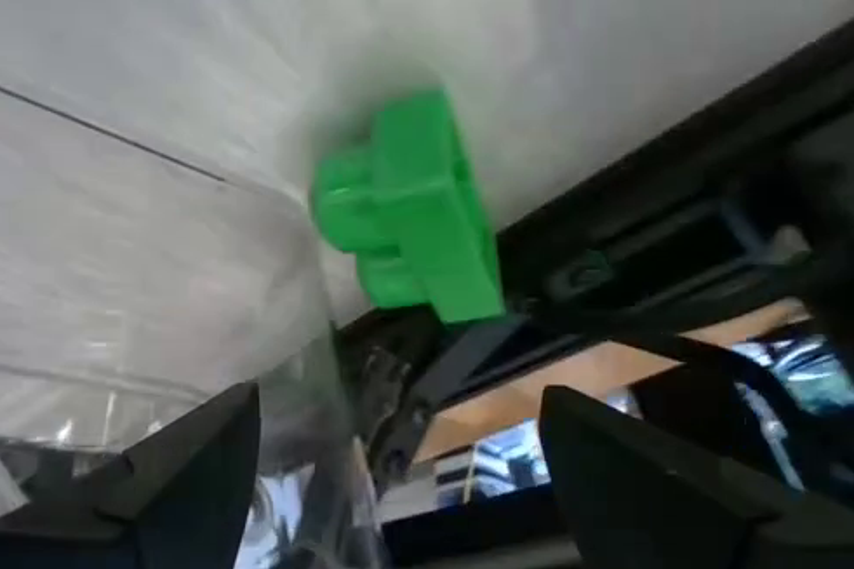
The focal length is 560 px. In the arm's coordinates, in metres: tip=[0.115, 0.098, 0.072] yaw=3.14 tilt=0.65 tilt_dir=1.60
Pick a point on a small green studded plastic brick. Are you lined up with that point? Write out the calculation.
Small green studded plastic brick: at (400, 216)
Spot straight below the gripper: (392, 216)
Gap right in the picture ≈ 0.002 m
Gap up in the picture ≈ 0.000 m
Picture right, in the arm's axes = (cos(yaw), sin(yaw)) = (cos(3.14), sin(3.14)) = (-1.000, 0.002)
Picture up, in the arm's axes = (-sin(yaw), cos(yaw)) = (-0.002, -1.000)
Move = gap right · picture right + gap up · picture up = 0.002 · (-1.000, 0.002) + 0.000 · (-0.002, -1.000) = (-0.002, 0.000) m
Target = tip + move = (0.115, 0.098) + (-0.002, 0.000) = (0.113, 0.098) m
Distance to move = √((-0.002)² + 0.000²) = 0.002 m
Lined up (within 0.02 m)? 0.002 < 0.02, so yes
